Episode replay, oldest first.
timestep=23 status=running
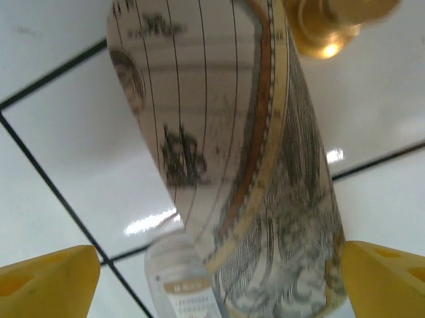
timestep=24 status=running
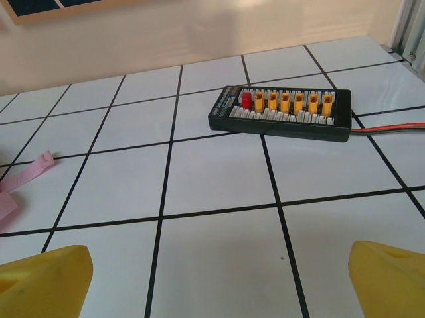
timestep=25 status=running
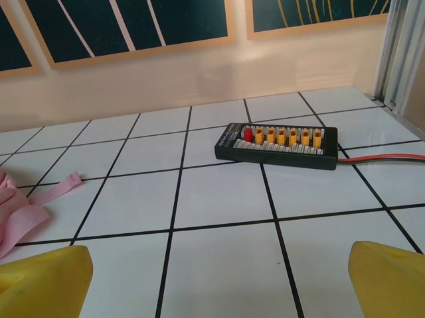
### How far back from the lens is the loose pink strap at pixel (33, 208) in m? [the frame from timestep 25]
0.276

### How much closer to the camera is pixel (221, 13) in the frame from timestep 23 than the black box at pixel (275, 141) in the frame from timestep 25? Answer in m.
0.247

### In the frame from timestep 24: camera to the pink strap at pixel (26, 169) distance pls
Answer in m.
0.302

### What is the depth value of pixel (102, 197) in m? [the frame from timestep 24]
0.252

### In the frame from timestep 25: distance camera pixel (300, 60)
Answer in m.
0.450

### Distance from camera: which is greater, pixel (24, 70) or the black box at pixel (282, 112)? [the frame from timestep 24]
pixel (24, 70)

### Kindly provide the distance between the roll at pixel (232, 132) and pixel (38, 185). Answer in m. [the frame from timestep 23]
0.115

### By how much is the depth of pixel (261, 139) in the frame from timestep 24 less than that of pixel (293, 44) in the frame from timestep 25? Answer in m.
0.161

